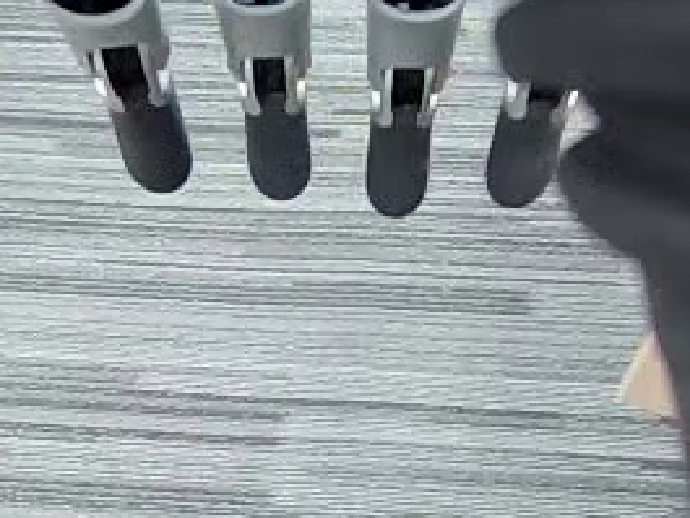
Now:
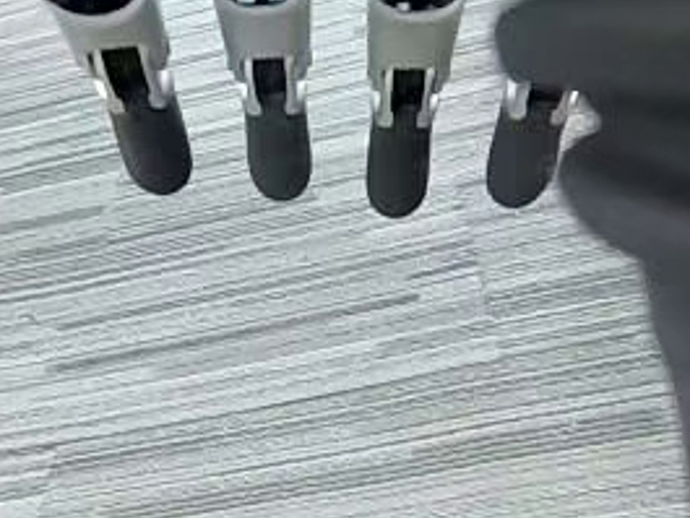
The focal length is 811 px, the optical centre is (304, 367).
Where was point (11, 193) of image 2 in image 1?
out of view
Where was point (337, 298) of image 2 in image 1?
hidden
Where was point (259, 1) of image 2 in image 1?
on the gripper
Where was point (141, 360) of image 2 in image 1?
[46, 130]
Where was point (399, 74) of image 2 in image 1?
on the gripper
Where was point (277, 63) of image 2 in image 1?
on the gripper
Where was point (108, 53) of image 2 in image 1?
on the gripper
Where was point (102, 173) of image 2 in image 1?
out of view
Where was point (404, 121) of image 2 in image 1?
on the gripper
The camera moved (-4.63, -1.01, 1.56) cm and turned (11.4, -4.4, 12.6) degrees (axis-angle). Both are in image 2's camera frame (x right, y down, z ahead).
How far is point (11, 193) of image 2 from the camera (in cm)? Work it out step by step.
Same point in image 1: out of view, so can't triangulate
Depth: about 103.8 cm
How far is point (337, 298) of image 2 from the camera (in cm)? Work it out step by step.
Same point in image 1: hidden, so can't triangulate
Depth: about 80.4 cm
